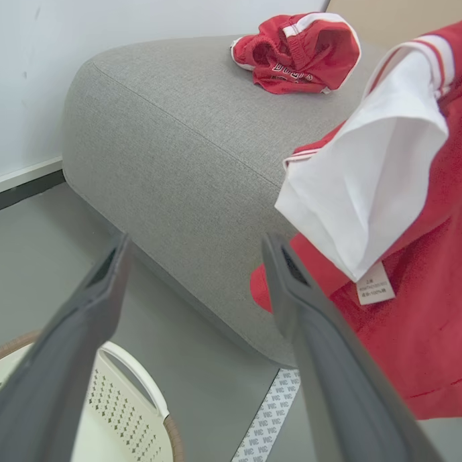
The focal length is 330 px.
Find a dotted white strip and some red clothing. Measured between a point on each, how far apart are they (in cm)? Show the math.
Dotted white strip: pixel (257, 444), depth ≈ 47.2 cm
Red clothing: pixel (302, 53), depth ≈ 44.4 cm
Offset in the image plane ≈ 56.1 cm
Depth offset = 47.2 − 44.4 = 2.8 cm
Total distance = √(offset in the image plane² + depth offset²) = √(56.1² + 2.8²) = 56.2 cm
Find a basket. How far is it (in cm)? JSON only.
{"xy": [126, 430], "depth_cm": 40.9}
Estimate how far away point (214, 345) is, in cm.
56.6
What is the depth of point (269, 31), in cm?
45.8
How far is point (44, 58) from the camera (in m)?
0.55
